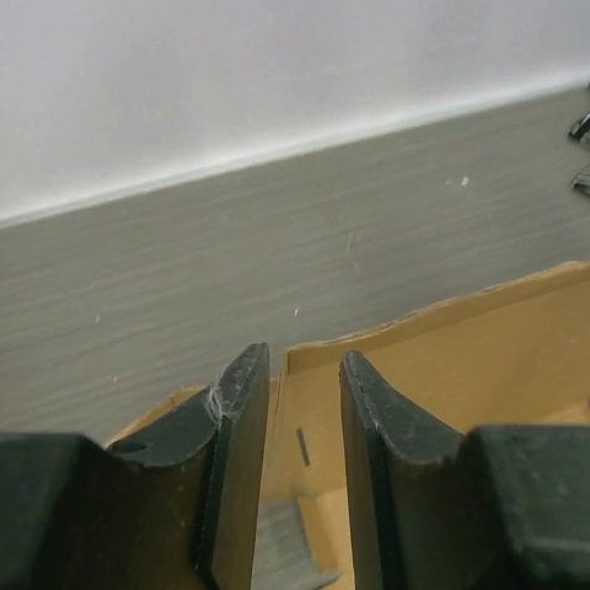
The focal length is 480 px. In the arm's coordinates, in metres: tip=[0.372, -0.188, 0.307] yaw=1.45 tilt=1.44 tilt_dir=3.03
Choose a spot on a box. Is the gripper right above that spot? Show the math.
Box: at (550, 347)
Spot straight below the gripper: (306, 502)
Gap right in the image ≈ 0.168 m
Gap up in the image ≈ 0.081 m
Image right, in the arm's axes = (cos(yaw), sin(yaw)) = (cos(1.45), sin(1.45)) = (0.121, 0.993)
Image up, in the arm's axes = (-sin(yaw), cos(yaw)) = (-0.993, 0.121)
Move = gap right * image right + gap up * image up = 0.168 * (0.121, 0.993) + 0.081 * (-0.993, 0.121) = (-0.060, 0.177) m
Goal = tip + move = (0.372, -0.188) + (-0.060, 0.177) = (0.312, -0.011) m
Distance to move = sqrt((-0.060)^2 + 0.177^2) = 0.187 m
Lined up (within 0.02 m)? 0.187 >= 0.02, so no
